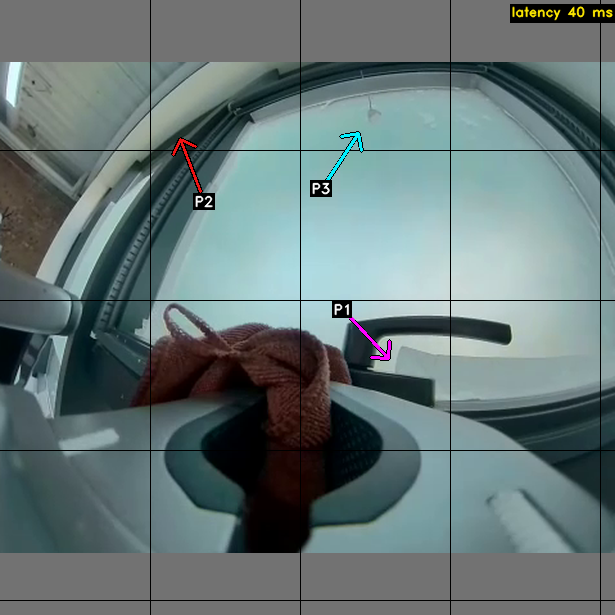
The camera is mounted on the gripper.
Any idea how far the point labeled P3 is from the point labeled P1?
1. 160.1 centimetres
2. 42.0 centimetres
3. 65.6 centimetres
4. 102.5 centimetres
2

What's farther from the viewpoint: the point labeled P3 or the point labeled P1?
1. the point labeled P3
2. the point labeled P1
1

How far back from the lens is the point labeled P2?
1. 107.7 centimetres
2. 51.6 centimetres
1

